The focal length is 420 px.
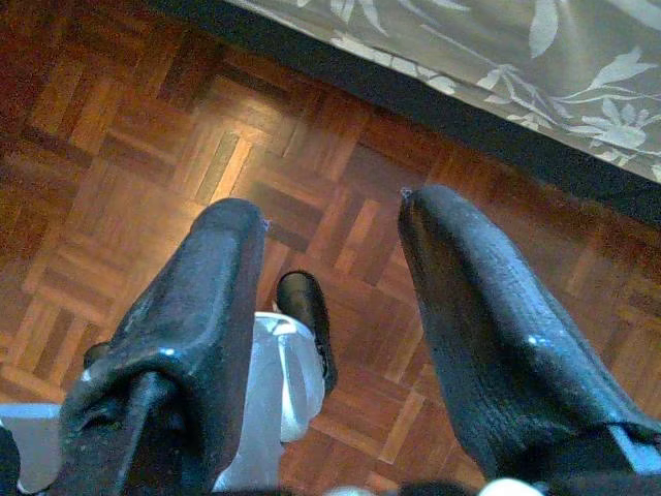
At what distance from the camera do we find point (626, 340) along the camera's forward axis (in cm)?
67.5

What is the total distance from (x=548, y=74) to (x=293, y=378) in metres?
0.312

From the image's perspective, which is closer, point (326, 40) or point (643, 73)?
point (643, 73)

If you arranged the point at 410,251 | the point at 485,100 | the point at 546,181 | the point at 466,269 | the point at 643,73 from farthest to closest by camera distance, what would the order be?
the point at 546,181, the point at 485,100, the point at 643,73, the point at 410,251, the point at 466,269

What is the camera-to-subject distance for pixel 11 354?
26.42 inches

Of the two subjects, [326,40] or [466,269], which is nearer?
[466,269]

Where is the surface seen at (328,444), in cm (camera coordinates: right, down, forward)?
(-0.4, 33.4, 67.3)

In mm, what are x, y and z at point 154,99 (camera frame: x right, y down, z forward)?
(-282, -226, 651)

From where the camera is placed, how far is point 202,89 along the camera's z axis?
2.130ft

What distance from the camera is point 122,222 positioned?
0.663m

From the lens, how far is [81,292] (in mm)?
668

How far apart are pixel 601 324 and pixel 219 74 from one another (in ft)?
2.434

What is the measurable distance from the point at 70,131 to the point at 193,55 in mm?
234

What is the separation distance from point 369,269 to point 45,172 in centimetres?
54.8

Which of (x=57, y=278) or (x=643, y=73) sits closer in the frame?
(x=643, y=73)

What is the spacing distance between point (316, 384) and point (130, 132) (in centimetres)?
52.6

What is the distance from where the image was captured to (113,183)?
660 mm

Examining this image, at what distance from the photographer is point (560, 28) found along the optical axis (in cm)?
28.0

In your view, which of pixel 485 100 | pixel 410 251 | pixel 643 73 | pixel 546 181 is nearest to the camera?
pixel 410 251

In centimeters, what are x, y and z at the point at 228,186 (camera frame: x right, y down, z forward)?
(-16.5, -8.9, 66.0)

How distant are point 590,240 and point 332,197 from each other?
0.424 meters

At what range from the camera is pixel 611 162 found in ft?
1.383

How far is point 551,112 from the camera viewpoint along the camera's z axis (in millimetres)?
382
